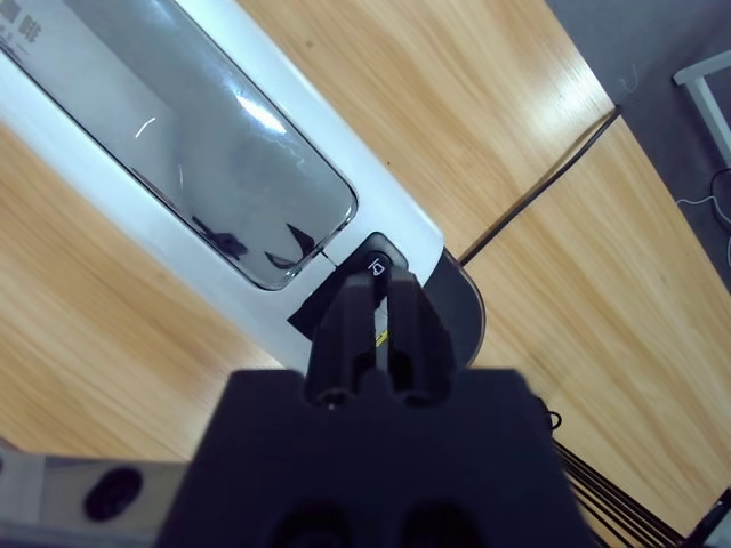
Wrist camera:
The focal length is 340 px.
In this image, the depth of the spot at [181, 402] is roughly 327 mm.
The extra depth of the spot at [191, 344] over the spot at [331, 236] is 201 mm.
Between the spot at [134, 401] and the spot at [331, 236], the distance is 314 mm.
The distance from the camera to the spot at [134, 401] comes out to 318 mm.
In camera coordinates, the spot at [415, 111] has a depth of 342 mm.
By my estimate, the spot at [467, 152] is 358 mm from the camera.
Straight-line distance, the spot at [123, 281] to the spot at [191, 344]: 81 mm.
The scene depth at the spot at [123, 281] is 305 mm.
